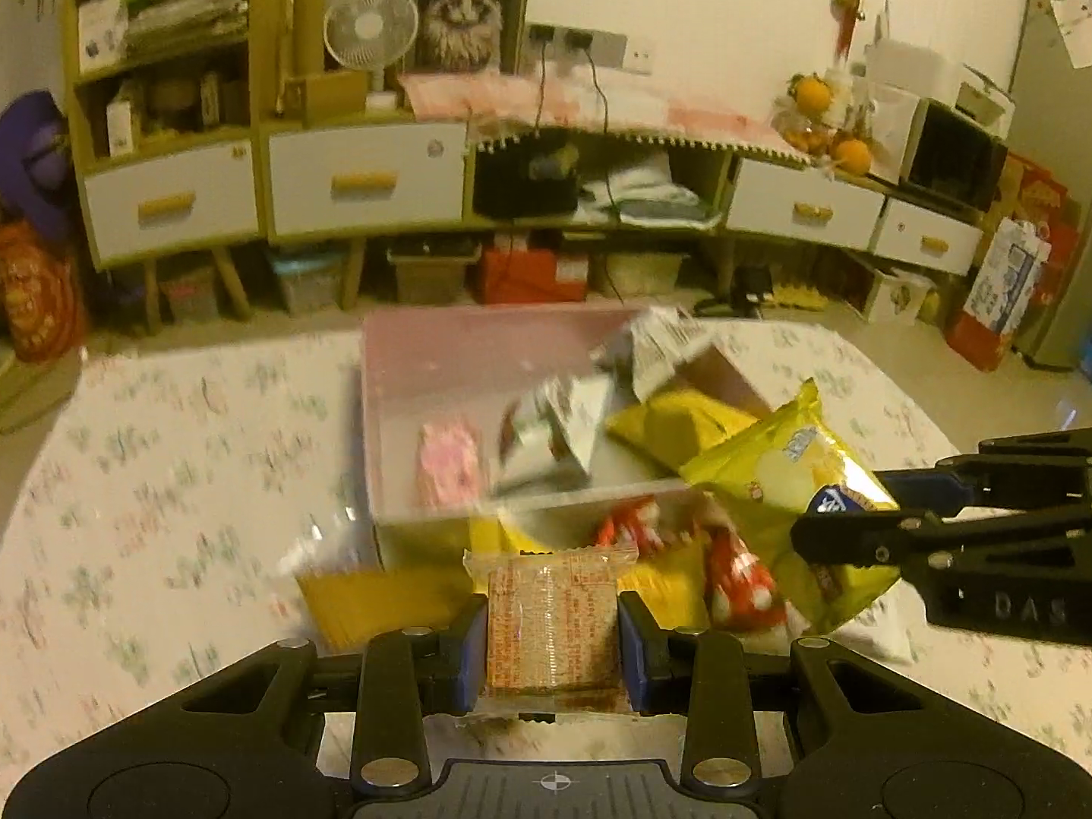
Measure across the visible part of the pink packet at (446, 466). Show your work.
Physical span ≈ 3.4 cm
Edge pixels: (418, 469), (479, 463)
Apparent span = sqrt((479 - 418)^2 + (469 - 463)^2) = 61 px
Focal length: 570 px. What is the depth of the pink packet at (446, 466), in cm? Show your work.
Distance from the camera = focal length * physical span / apparent span = 570 * 3.4 / 61 = 31.8 cm
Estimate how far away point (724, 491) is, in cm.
20.5
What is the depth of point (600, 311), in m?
0.43
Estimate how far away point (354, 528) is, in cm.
30.6
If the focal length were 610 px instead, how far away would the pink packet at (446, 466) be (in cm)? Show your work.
Distance from the camera = focal length * physical span / apparent span = 610 * 3.4 / 61 = 34.0 cm
